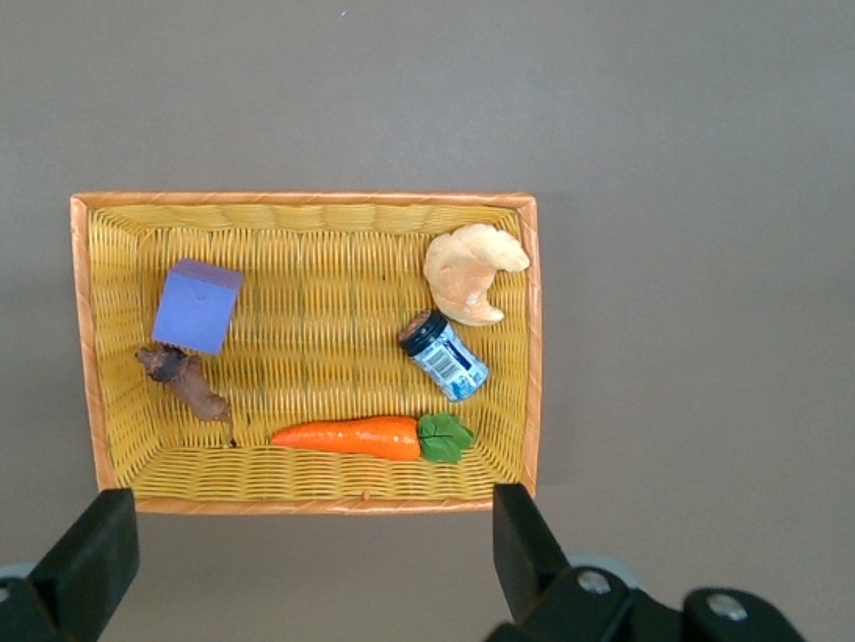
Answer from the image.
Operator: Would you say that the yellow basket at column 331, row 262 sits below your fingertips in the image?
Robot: No.
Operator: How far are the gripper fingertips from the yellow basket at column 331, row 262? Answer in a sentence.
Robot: The yellow basket at column 331, row 262 is 0.417 m away.
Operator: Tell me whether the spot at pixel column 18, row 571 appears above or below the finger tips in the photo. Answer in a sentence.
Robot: The spot at pixel column 18, row 571 appears below the finger tips in the photo.
